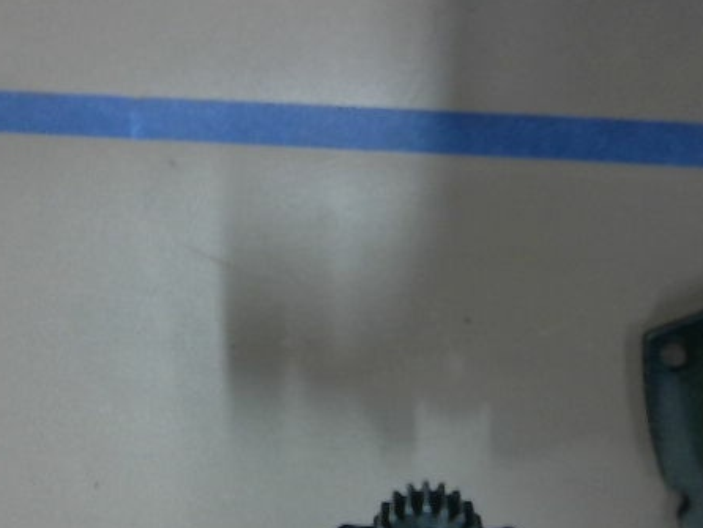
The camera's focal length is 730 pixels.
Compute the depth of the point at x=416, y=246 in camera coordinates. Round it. The point at x=416, y=246 sits 18 centimetres from the camera.
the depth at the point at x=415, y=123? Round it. The scene depth at the point at x=415, y=123 is 17 centimetres.
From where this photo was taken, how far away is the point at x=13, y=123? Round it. The range from the camera to the point at x=13, y=123 is 18 centimetres.
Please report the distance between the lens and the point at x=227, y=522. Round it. The z-distance from the camera to the point at x=227, y=522 is 20 centimetres.
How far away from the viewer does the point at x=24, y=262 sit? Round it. From where the picture was taken, the point at x=24, y=262 is about 19 centimetres away.
